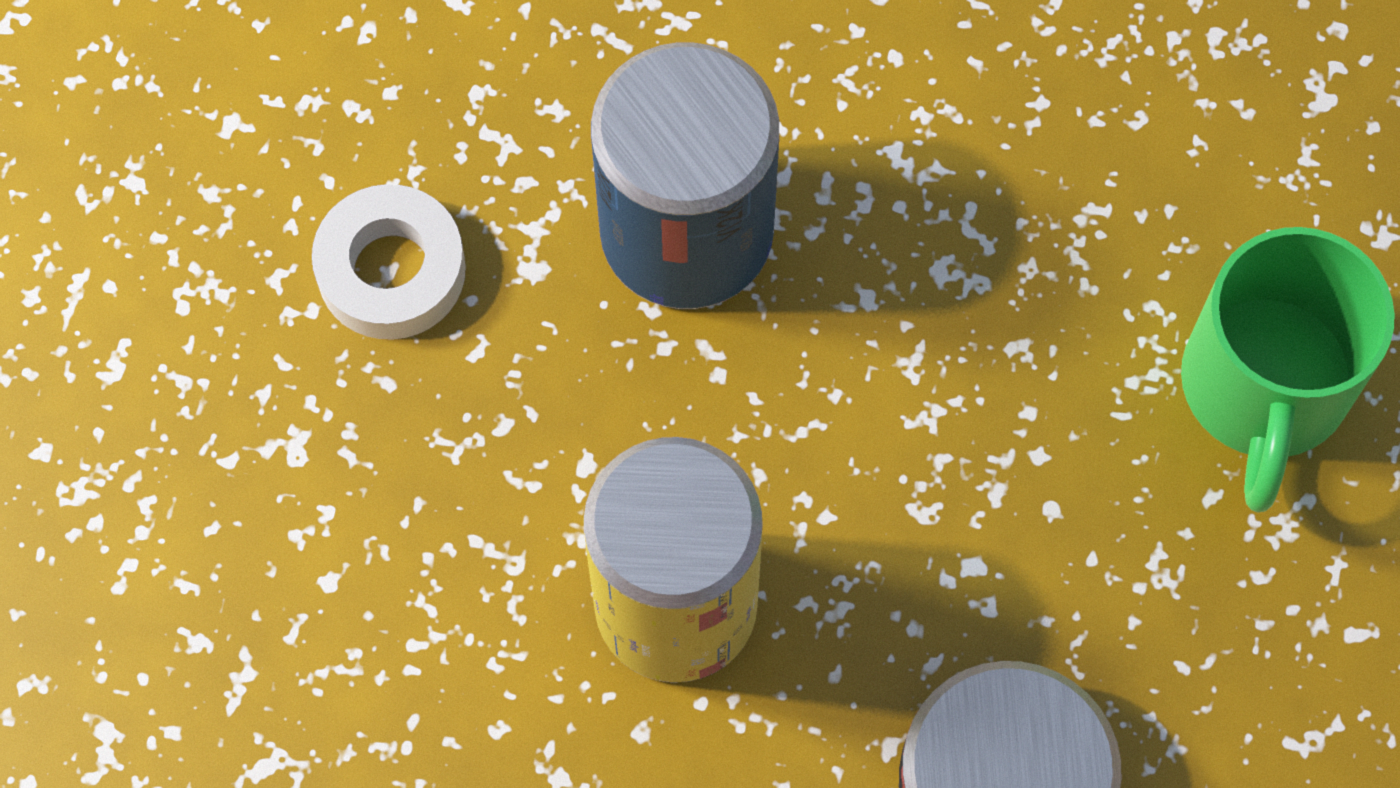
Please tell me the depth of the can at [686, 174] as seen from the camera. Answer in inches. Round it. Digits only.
44
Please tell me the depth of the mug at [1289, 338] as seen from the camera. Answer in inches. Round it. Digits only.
47
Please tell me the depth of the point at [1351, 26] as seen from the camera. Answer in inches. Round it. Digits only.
49
